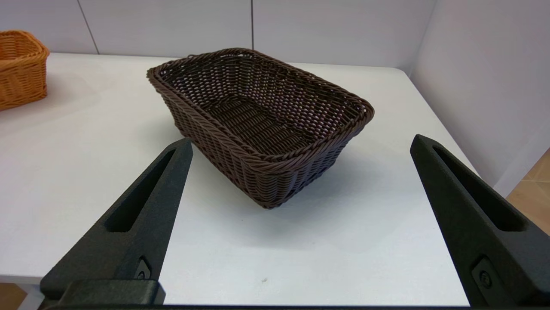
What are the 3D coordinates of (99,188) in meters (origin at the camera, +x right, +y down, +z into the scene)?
(-0.221, 0.039, 0.347)

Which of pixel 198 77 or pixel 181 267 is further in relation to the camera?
pixel 198 77

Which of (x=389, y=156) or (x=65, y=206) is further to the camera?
(x=389, y=156)

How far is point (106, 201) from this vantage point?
1.081 feet

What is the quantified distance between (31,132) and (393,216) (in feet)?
1.798

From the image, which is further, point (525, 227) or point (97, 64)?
point (97, 64)

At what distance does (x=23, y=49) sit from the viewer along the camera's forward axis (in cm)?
54.3

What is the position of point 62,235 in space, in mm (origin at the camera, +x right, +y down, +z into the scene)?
(-226, 83, 292)

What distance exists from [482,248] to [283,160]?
193mm

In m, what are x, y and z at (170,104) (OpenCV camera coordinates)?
(-0.141, -0.070, 0.370)

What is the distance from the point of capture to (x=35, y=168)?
1.222 ft

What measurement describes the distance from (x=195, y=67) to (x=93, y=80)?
304 millimetres

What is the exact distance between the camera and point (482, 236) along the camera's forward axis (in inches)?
3.03

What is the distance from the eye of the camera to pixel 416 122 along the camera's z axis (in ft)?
1.577

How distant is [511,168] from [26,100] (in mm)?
779

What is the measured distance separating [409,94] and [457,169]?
52.6cm

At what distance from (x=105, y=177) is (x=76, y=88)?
31.1cm

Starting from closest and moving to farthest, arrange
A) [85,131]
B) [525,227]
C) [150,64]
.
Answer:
[525,227], [85,131], [150,64]

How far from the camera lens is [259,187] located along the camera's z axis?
29.4 cm

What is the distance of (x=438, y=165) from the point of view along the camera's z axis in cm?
10.0

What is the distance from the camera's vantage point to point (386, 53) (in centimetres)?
64.7

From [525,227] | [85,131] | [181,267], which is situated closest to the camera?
[525,227]

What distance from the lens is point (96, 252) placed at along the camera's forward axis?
6.7 centimetres
